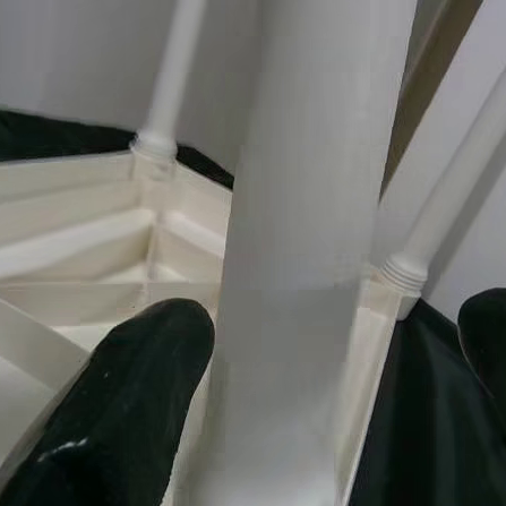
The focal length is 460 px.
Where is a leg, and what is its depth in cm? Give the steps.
Location: (298, 284)
Endpoints: (225, 260), (362, 281)
Size in the image = √((362 - 225)² + (281 - 260)²) = 139 px
Actual size ≈ 3.2 cm
Distance = focal length × actual size / size in the image = 460 × 3.2 / 139 = 10.6 cm
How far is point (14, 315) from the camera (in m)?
0.258
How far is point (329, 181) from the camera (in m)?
0.097
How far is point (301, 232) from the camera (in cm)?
9.7
